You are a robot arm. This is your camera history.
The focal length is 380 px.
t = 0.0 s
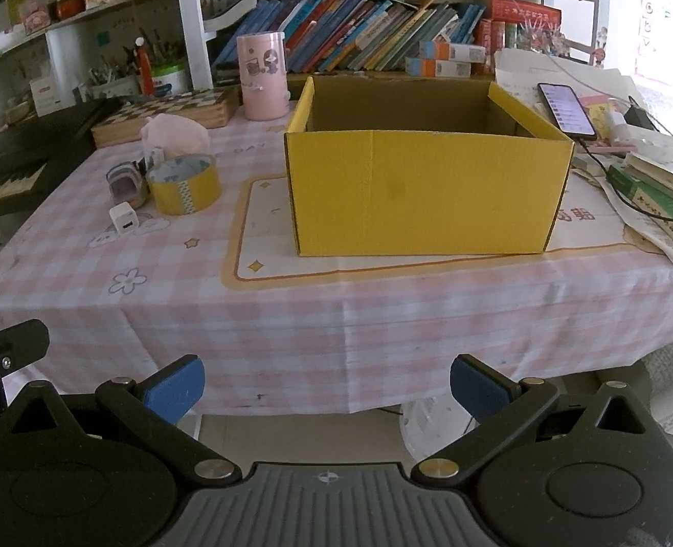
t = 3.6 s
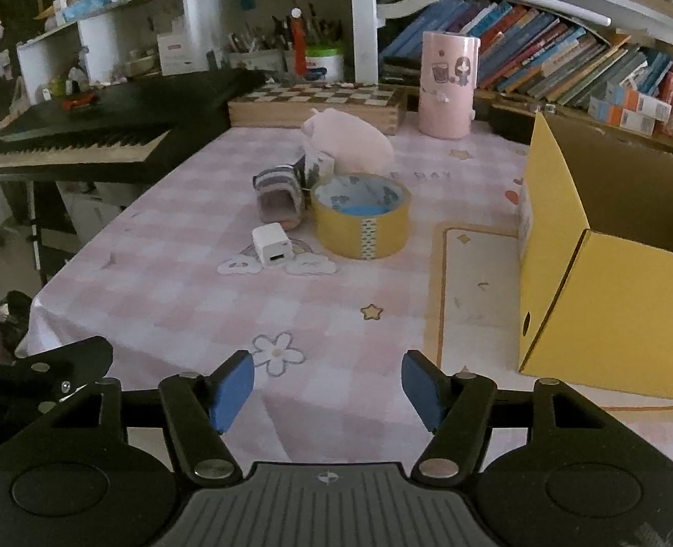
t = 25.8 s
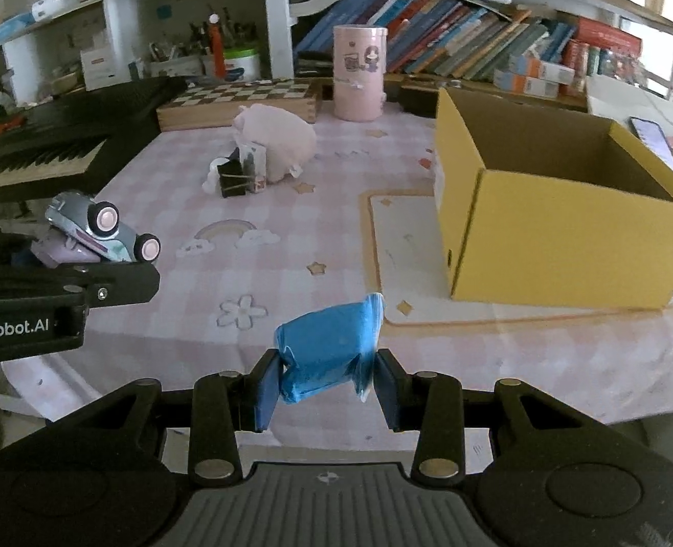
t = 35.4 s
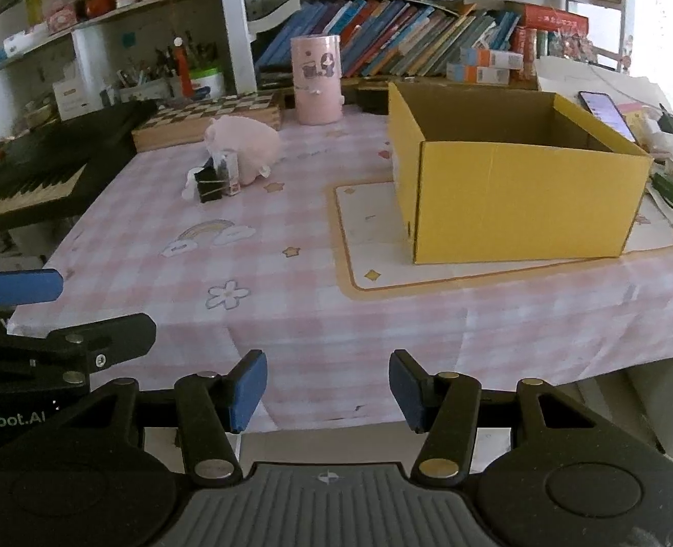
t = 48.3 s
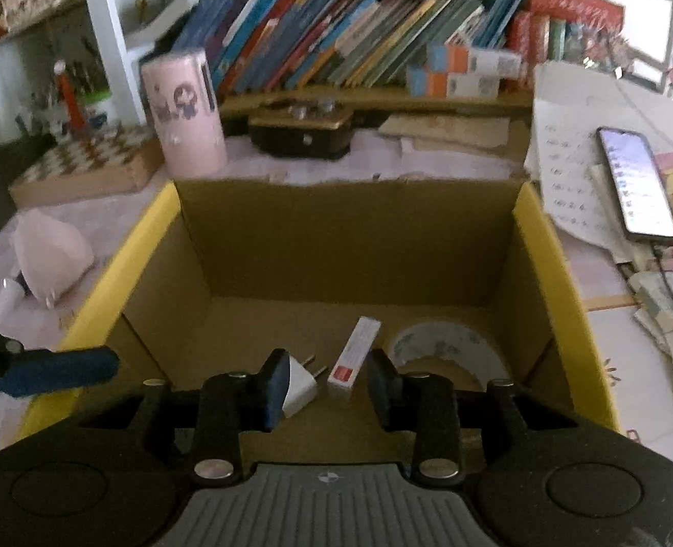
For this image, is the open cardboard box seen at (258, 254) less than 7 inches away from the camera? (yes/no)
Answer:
No.
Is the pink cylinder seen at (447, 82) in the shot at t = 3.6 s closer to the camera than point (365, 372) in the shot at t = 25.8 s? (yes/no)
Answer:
No.
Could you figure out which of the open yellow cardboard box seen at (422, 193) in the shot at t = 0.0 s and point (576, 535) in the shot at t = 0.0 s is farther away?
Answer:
The open yellow cardboard box seen at (422, 193) in the shot at t = 0.0 s.
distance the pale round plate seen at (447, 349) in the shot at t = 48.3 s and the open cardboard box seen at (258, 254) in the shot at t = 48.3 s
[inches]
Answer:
6.0 inches.
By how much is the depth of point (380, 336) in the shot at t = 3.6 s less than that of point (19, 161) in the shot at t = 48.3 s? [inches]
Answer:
9.4 inches.
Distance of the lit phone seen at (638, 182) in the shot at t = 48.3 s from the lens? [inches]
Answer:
12.6 inches.
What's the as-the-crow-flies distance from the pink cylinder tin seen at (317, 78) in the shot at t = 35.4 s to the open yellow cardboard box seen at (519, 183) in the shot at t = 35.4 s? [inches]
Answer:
17.8 inches.
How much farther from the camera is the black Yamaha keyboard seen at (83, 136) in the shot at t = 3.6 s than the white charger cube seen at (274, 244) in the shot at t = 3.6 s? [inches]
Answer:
13.3 inches.
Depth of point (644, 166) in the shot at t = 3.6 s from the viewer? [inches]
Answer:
11.1 inches.
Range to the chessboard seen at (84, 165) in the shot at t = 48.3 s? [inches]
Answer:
18.0 inches.
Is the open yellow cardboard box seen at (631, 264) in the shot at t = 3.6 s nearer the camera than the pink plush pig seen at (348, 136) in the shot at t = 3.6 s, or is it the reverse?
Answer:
The open yellow cardboard box.
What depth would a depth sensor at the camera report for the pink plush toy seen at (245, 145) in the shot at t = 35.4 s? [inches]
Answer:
17.7 inches.
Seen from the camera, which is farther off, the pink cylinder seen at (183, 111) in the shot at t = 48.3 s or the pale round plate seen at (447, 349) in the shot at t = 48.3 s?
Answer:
The pink cylinder.
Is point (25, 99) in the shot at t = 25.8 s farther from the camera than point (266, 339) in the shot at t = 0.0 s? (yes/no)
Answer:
Yes.
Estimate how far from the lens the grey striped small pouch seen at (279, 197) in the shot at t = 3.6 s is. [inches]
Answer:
13.0 inches.
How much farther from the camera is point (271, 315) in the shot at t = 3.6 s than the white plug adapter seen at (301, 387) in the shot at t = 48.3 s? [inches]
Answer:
2.2 inches.
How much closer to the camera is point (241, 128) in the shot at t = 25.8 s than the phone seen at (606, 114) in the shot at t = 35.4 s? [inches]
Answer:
4.6 inches.
